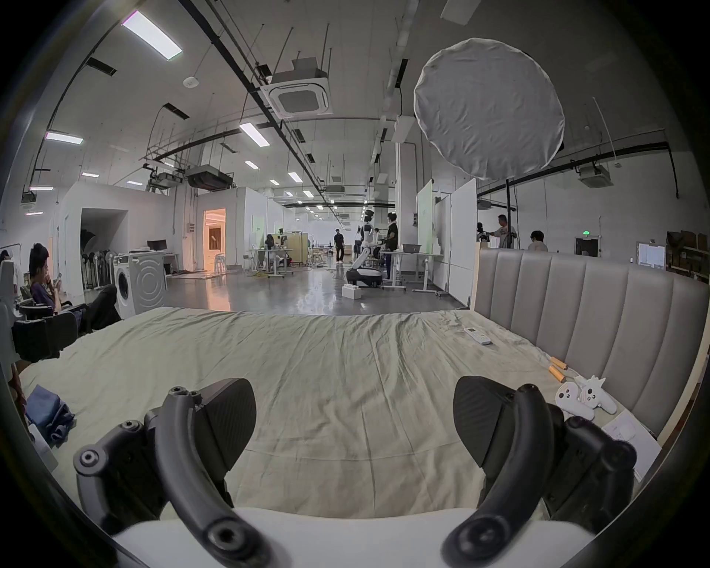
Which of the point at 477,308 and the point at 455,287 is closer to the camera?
the point at 477,308

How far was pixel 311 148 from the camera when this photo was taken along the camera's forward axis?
6338 mm

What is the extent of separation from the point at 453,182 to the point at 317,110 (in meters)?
4.916

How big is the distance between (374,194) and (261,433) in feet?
25.397

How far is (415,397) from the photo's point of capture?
0.428m

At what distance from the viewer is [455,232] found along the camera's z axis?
9.962 ft

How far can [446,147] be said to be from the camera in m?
0.984

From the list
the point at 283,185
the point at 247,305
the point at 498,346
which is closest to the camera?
the point at 498,346

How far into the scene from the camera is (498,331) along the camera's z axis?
74.0 centimetres

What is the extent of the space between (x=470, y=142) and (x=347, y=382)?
1285mm

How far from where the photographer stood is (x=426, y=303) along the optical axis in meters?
3.095

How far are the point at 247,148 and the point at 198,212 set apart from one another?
114.62 inches

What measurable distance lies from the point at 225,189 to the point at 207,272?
3.002 m

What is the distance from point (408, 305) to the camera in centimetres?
298.6

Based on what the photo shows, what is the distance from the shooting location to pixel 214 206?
6.075 m

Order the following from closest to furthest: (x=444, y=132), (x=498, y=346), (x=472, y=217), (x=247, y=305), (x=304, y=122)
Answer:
(x=498, y=346), (x=444, y=132), (x=472, y=217), (x=247, y=305), (x=304, y=122)

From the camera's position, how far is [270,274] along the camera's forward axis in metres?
5.437

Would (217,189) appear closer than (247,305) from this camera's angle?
No

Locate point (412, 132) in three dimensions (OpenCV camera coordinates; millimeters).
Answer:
(1758, -4696, 5247)

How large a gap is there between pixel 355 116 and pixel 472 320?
21.769 feet

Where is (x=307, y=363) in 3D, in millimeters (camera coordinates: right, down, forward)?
(-142, 233, 578)

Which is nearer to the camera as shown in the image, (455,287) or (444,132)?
(444,132)

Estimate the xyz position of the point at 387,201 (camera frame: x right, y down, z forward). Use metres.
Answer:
(1.147, -2.971, 7.094)
